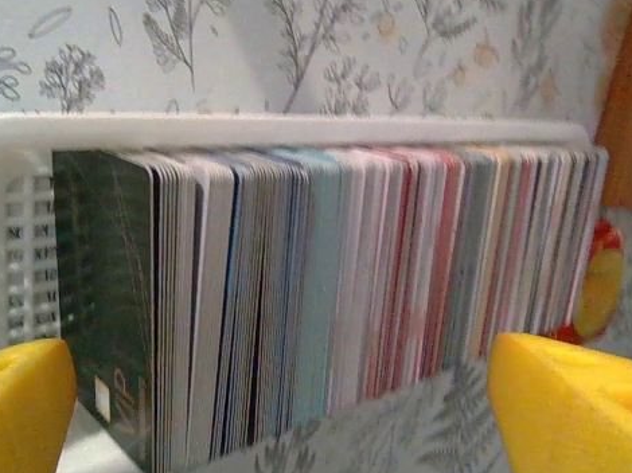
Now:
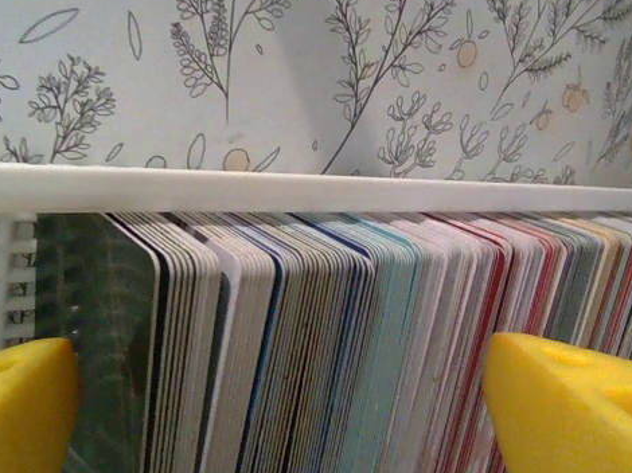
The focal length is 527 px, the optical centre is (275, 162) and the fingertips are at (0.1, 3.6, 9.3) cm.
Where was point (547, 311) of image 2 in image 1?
[457, 212]
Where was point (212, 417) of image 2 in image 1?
[199, 288]
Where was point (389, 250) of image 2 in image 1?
[319, 165]
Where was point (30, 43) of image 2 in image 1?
[37, 37]
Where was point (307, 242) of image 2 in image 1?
[257, 161]
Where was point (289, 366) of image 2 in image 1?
[252, 252]
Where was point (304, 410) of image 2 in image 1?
[267, 288]
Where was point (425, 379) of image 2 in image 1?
[360, 266]
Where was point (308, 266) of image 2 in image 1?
[258, 176]
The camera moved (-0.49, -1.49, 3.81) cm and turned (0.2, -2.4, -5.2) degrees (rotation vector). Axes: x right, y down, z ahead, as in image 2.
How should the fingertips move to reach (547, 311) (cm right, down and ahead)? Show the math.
Same point in image 1: (457, 212)
Lens distortion: small
With the camera's turn undone = (457, 212) rotated by (-0.2, 2.4, 5.2) degrees = (477, 232)
Shift in y = 232 − 311 = -79 px
Pixels from centre = 232 − 162 = 70 px
Depth = (focal length × move down − pixels from centre × move ahead) / shift = (527 × (-1.49) − 70 × 3.81) / (-79) = (-785.23 − 266.7) / (-79) = -1051.93 / (-79) = 13.3 cm
Right of the camera = (x − centre x) × depth / focal length = (547 − 275) × 13.3 / 527 = 6.9 cm
Down from the camera = (y − centre y) × depth / focal length = (311 − 162) × 13.3 / 527 = 3.8 cm
From the fingertips = (right, down, depth) − fingertips = (6.9, 3.8, 13.3) − (0.1, 3.6, 9.3) = (6.8, 0.2, 4.0) cm
Between the fingers? no
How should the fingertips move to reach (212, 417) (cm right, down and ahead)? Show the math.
Same point in image 1: (199, 288)
Lens distortion: small
With the camera's turn undone = (199, 288) rotated by (-0.2, 2.4, 5.2) degrees = (210, 283)
Shift in y = 283 − 417 = -134 px
Pixels from centre = 283 − 162 = 121 px
Depth = (focal length × move down − pixels from centre × move ahead) / shift = (527 × (-1.49) − 121 × 3.81) / (-134) = (-785.23 − 461.01) / (-134) = -1246.24 / (-134) = 9.3 cm
Right of the camera = (x − centre x) × depth / focal length = (212 − 275) × 9.3 / 527 = -1.1 cm
Down from the camera = (y − centre y) × depth / focal length = (417 − 162) × 9.3 / 527 = 4.5 cm
From the fingertips = (right, down, depth) − fingertips = (-1.1, 4.5, 9.3) − (0.1, 3.6, 9.3) = (-1.2, 0.9, 0.0) cm
Between the fingers? yes
